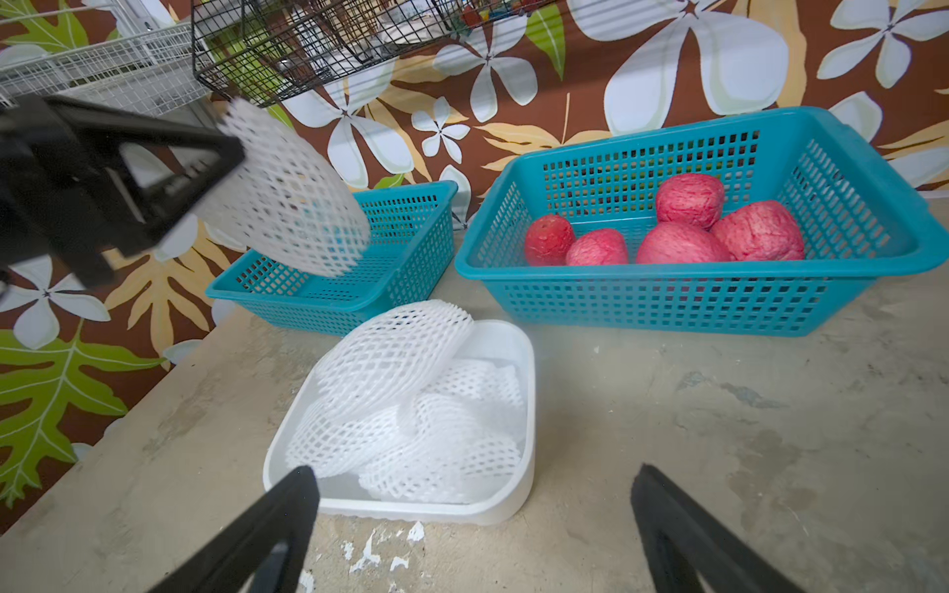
What is the remaining forward travel for the fingers to reach the white tray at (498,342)?
a) 0.39 metres b) 0.22 metres
b
Is the white tray left or right of the robot hand?
a) left b) right
b
